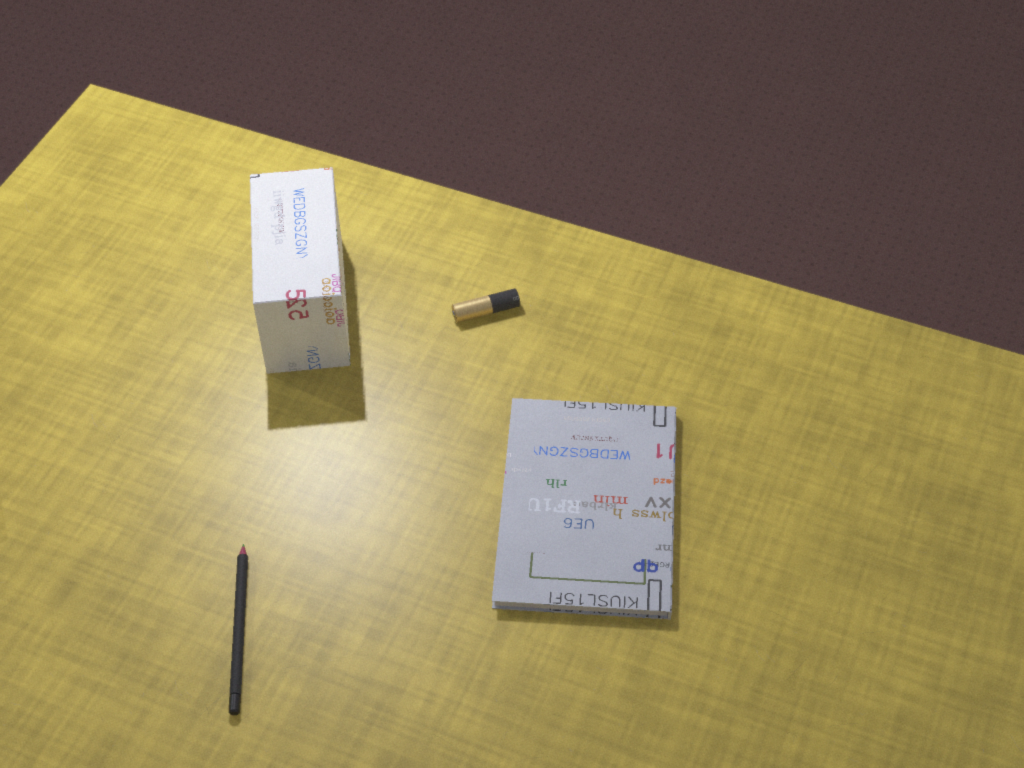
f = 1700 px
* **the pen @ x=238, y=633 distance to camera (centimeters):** 110
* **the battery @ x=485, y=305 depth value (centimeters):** 127
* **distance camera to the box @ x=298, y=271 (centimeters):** 121
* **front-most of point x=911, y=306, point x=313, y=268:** point x=313, y=268
